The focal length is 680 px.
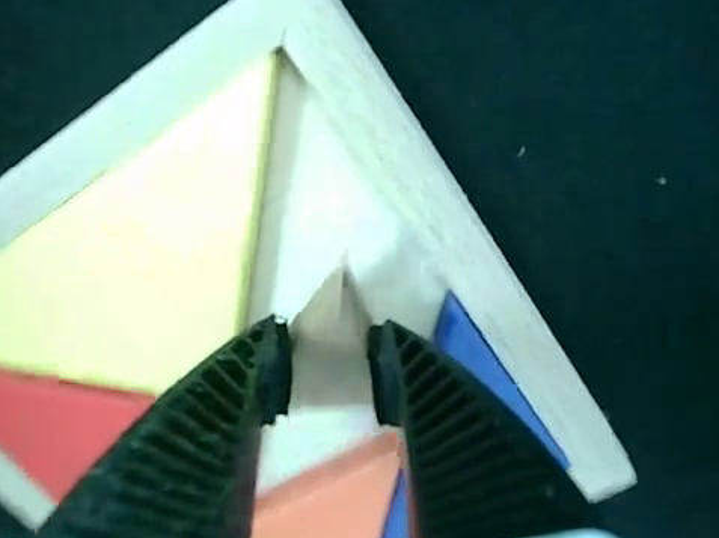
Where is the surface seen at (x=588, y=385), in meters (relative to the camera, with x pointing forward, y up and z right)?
(0.148, -0.025, 0.049)

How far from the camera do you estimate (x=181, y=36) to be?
116 mm

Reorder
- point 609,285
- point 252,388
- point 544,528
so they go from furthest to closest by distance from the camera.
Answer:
point 609,285, point 252,388, point 544,528

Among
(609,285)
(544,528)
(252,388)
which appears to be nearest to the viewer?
(544,528)

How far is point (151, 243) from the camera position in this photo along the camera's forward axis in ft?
0.43

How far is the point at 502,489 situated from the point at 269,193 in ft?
0.22

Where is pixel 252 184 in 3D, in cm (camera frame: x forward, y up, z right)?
(12.7, 1.6, -2.0)

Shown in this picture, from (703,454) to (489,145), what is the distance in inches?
3.53

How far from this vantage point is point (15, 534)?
0.17 m

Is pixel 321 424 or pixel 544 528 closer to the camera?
pixel 544 528

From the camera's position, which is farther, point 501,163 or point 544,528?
point 501,163

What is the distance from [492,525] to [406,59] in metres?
0.07

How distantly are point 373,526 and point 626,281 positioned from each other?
0.08 metres

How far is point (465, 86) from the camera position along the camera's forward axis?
12.0 cm

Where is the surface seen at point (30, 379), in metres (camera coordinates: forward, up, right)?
(0.145, -0.023, -0.069)

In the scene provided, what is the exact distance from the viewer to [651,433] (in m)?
0.15

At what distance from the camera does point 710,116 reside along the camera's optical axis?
0.400ft

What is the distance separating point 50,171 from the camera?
0.411 feet

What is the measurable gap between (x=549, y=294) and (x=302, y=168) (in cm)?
5.6

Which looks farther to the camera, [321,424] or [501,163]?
[321,424]

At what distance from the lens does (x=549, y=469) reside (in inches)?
3.70

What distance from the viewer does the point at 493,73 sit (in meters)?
0.12
